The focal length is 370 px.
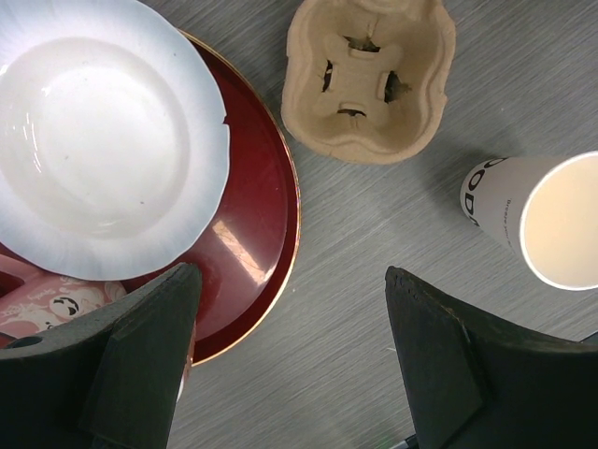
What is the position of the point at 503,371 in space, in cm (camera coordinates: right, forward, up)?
(3.7, 6.5, -2.6)

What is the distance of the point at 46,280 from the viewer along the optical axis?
10.93 inches

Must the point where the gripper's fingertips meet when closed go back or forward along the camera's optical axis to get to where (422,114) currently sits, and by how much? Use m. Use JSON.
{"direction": "forward", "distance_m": 0.085}

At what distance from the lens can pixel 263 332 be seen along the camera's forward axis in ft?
1.170

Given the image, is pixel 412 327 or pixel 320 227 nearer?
pixel 412 327

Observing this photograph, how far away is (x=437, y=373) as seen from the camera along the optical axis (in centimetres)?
9.5

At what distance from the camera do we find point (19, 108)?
27.2 centimetres

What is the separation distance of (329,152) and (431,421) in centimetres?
17.3

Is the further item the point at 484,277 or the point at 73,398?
the point at 484,277

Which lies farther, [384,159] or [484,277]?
[484,277]

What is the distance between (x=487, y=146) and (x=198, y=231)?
0.831ft

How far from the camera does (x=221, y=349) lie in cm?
32.9

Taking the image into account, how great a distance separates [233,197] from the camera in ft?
1.038

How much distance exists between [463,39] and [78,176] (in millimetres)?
331

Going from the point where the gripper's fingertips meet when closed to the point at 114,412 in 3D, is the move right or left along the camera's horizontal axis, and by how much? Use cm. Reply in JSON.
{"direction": "left", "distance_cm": 3.7}

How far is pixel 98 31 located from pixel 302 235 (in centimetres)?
21.6

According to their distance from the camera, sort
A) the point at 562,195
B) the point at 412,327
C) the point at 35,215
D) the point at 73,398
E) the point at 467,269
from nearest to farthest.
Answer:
the point at 73,398
the point at 412,327
the point at 562,195
the point at 35,215
the point at 467,269

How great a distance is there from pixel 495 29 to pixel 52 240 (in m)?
0.391

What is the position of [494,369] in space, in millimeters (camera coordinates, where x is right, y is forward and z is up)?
(37, 68, -27)

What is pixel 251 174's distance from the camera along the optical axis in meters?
0.311

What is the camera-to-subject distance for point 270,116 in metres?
0.278

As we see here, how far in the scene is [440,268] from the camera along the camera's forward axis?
34.5 cm

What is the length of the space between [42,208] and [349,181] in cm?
25.1

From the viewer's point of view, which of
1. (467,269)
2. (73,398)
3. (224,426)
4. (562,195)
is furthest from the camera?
(224,426)

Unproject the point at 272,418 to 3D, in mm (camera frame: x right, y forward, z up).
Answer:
(-29, 384, -202)

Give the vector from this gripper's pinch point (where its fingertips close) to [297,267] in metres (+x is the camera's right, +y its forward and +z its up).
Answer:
(0.001, 0.191, -0.020)

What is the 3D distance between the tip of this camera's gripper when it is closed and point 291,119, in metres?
0.119
